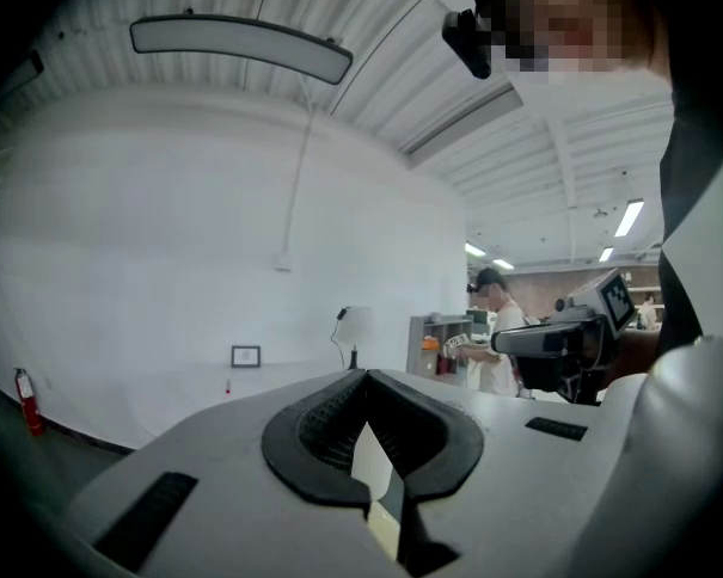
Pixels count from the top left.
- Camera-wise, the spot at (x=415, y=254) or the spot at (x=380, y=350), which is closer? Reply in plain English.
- The spot at (x=380, y=350), by the look of it.
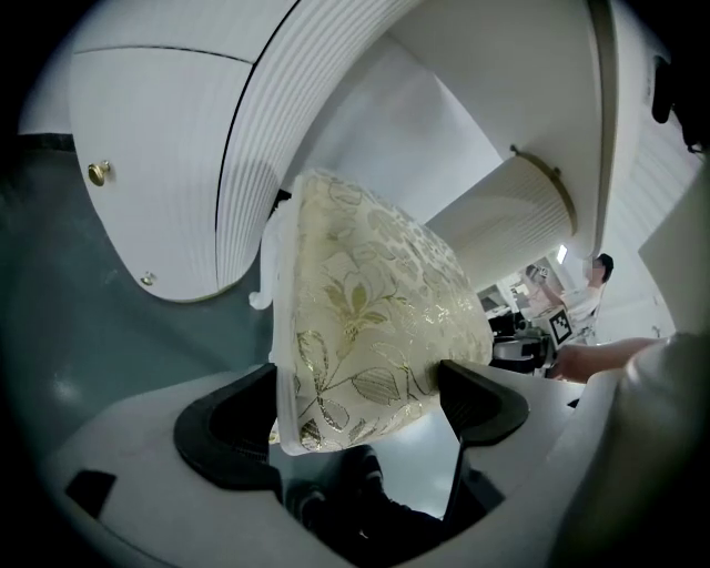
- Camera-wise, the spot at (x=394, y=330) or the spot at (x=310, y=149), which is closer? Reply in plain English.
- The spot at (x=394, y=330), by the look of it.
